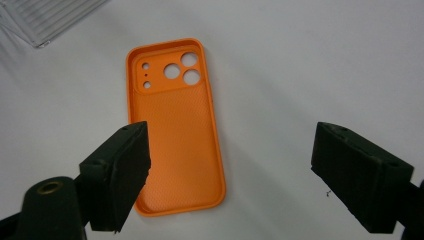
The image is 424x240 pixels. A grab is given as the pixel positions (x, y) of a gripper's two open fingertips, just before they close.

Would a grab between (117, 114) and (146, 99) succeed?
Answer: Yes

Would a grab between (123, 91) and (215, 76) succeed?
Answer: Yes

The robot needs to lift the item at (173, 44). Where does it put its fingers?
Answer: [[126, 129], [220, 98]]

